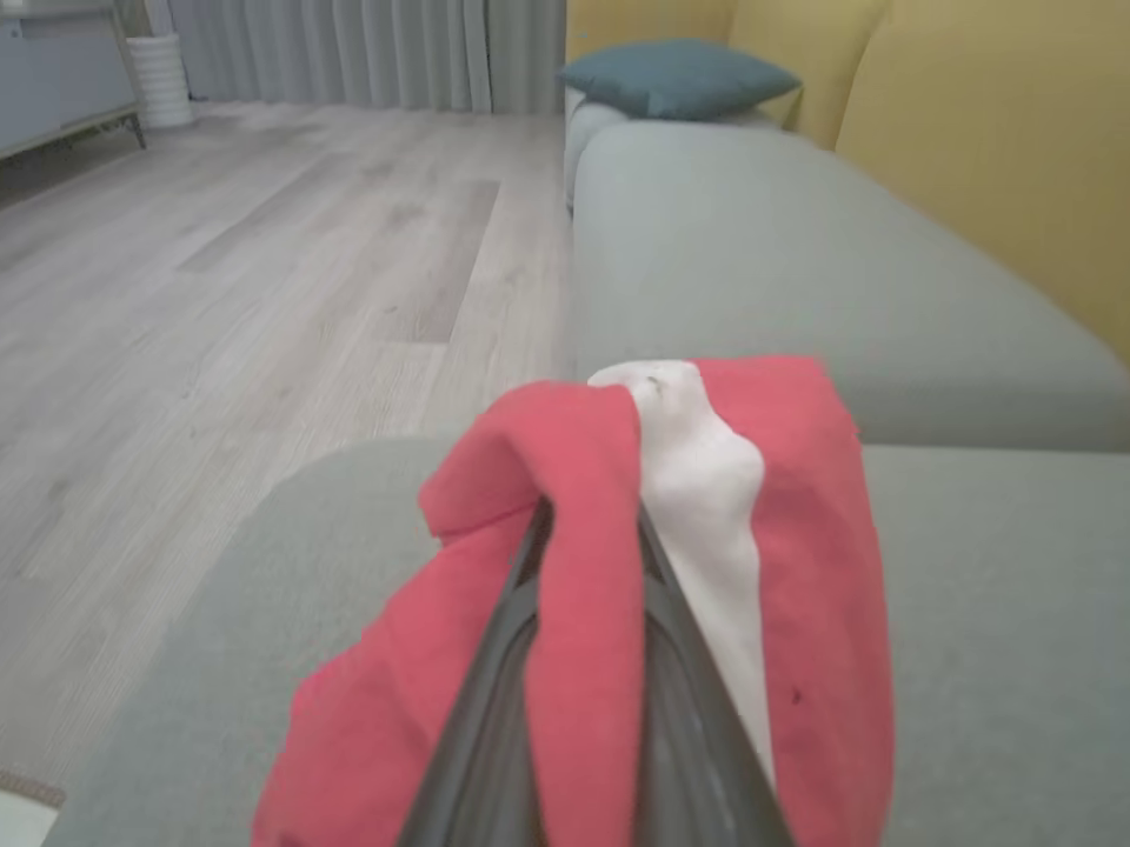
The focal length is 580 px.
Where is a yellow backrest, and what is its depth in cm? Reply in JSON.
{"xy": [1108, 133], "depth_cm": 65.7}
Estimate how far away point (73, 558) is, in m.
0.717
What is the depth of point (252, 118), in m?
2.775
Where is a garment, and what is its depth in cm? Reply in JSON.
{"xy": [715, 439], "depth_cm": 11.9}
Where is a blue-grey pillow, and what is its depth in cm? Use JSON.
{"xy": [673, 80], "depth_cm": 136.4}
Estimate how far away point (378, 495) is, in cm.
33.7
